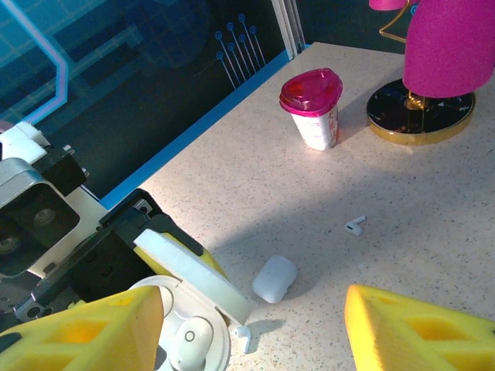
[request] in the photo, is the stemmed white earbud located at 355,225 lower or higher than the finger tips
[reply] In the photo, the stemmed white earbud located at 355,225 appears higher than the finger tips.
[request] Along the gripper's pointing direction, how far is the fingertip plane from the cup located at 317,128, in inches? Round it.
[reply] About 16 in along the axis.
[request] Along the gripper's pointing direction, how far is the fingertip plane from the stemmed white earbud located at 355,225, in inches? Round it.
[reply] About 11 in along the axis.
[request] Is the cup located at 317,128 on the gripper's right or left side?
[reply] Right, that's it.
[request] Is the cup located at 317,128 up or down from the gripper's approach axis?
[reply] In the tool frame, pointing straight at the cup located at 317,128 requires the gripper to move down.
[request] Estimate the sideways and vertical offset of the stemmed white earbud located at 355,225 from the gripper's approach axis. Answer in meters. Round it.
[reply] Move the gripper 0.14 m right and 0.15 m down.
